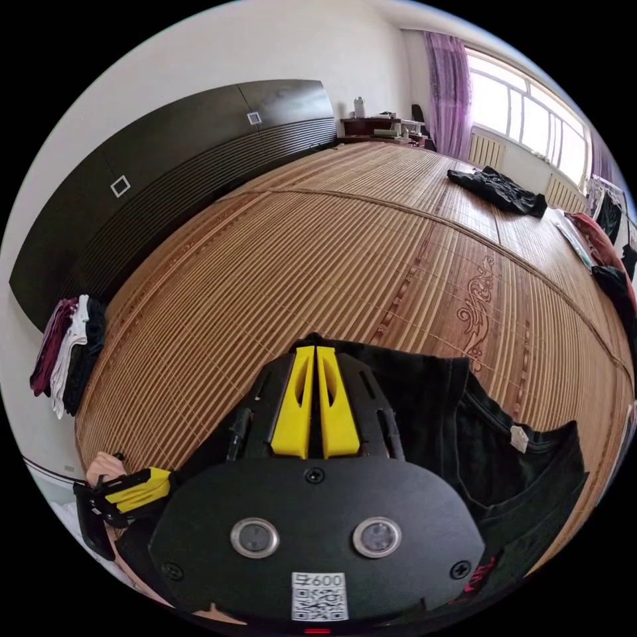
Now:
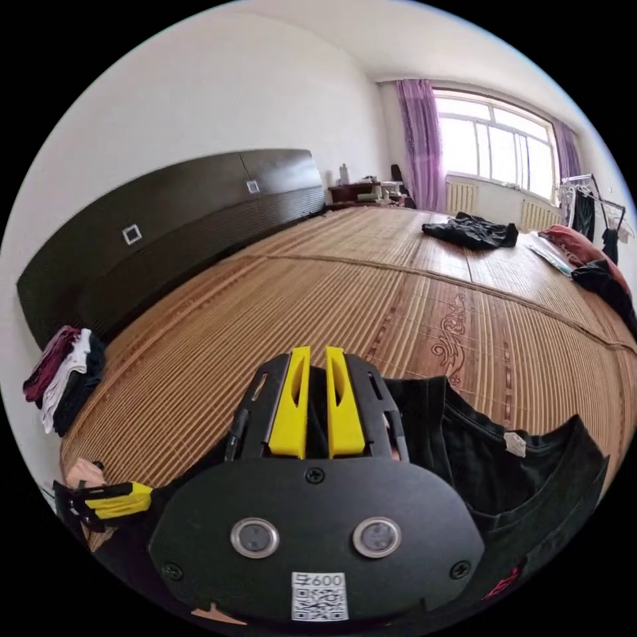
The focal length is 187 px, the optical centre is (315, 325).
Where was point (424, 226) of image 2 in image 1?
[449, 172]
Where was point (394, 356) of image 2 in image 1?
[417, 315]
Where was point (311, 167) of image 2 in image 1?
[321, 98]
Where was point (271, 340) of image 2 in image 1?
[279, 288]
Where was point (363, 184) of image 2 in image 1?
[380, 119]
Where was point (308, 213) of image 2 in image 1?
[317, 144]
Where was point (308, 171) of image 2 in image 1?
[318, 102]
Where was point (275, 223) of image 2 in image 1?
[280, 156]
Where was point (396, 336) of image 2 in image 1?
[420, 293]
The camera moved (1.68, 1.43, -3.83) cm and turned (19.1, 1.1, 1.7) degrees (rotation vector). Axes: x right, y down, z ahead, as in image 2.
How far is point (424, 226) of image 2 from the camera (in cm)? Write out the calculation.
In image 1: (449, 172)
Lens distortion: too large to triangulate
Estimated depth ≈ 65.6 cm
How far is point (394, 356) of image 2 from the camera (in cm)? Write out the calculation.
In image 1: (417, 315)
Lens distortion: too large to triangulate
Estimated depth ≈ 26.8 cm
